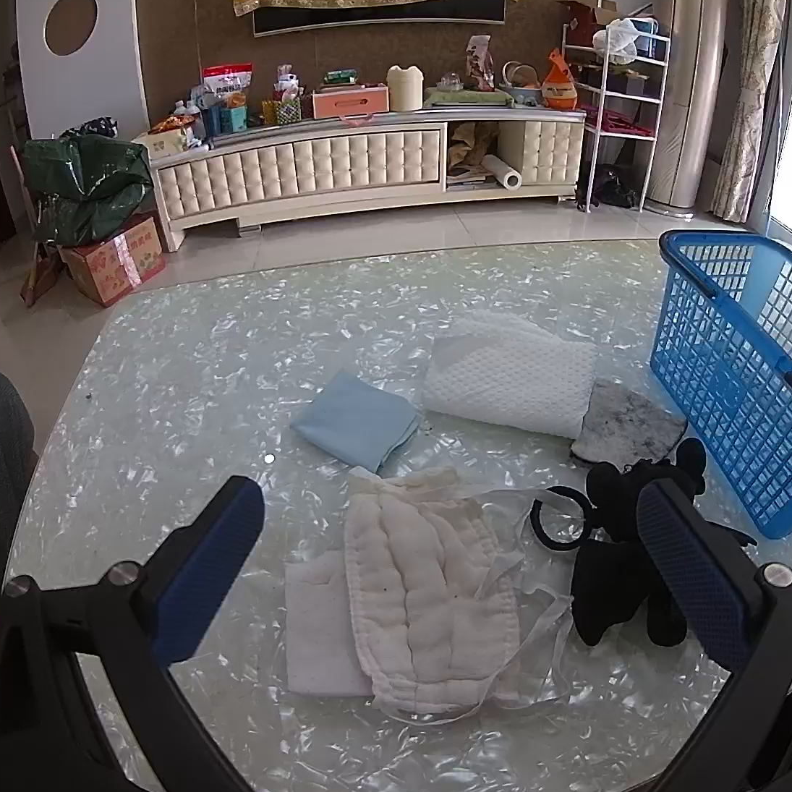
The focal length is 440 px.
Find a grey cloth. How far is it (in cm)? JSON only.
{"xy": [623, 426], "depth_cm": 33.5}
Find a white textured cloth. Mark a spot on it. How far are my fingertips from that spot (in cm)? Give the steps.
Where the fingertips would meet: at (446, 464), depth ~ 13.1 cm
White textured cloth: at (499, 370), depth ~ 34.8 cm
Forward = object depth - fingertip depth = 34.8 - 13.1 = 21.7 cm
Right of the fingertips ~ 4.2 cm
Down from the fingertips ~ -1.8 cm
Total distance = sqrt(forward**2 + right**2 + down**2) = sqrt(21.7**2 + 4.2**2 + (-1.8)**2) = 22.2 cm
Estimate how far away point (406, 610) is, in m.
0.209
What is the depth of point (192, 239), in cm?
153.8
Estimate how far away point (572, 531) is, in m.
0.276
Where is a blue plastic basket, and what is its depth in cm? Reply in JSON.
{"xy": [768, 357], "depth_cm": 22.1}
